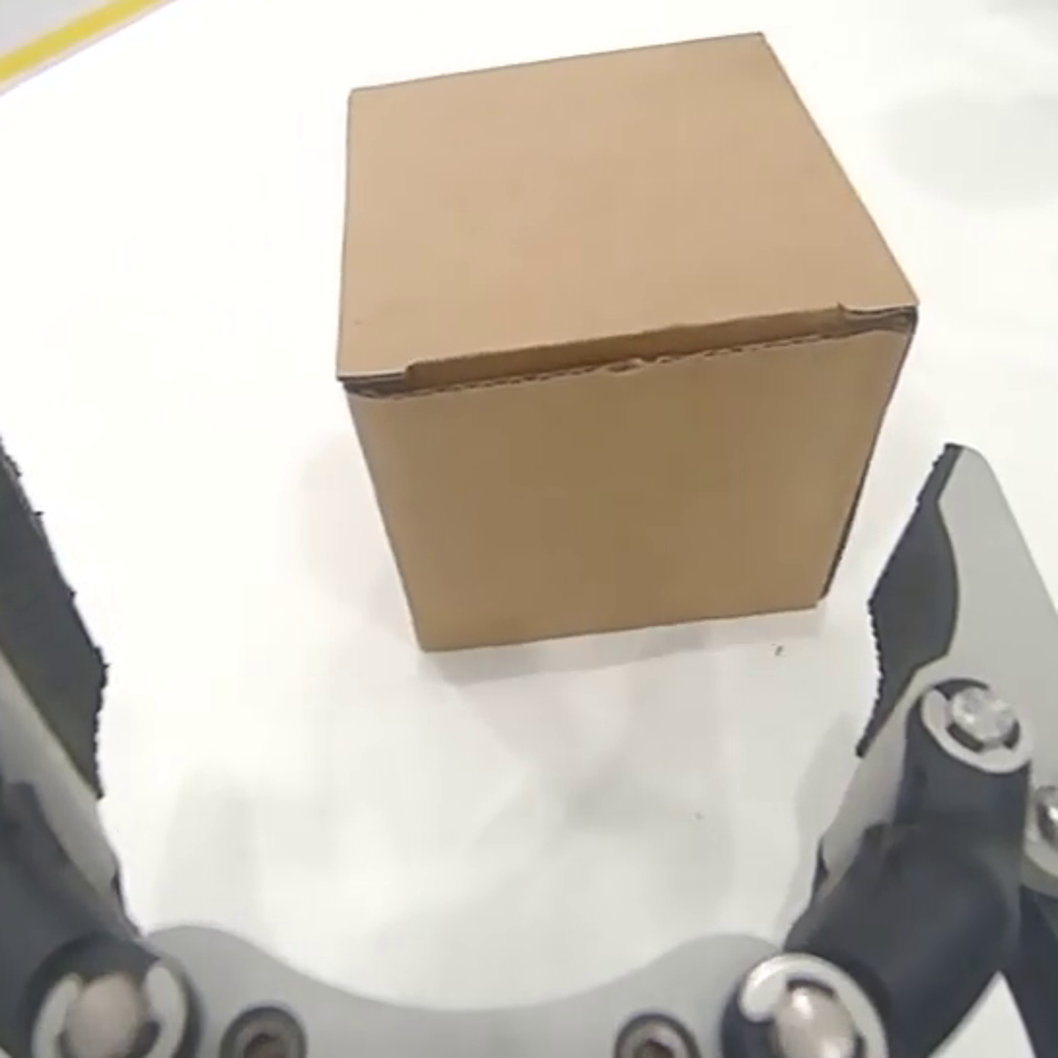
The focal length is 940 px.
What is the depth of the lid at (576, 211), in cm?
14.7
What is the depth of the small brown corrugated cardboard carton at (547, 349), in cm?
12.9
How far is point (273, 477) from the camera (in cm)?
22.9
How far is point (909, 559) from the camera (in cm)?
10.8
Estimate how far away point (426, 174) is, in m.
0.159
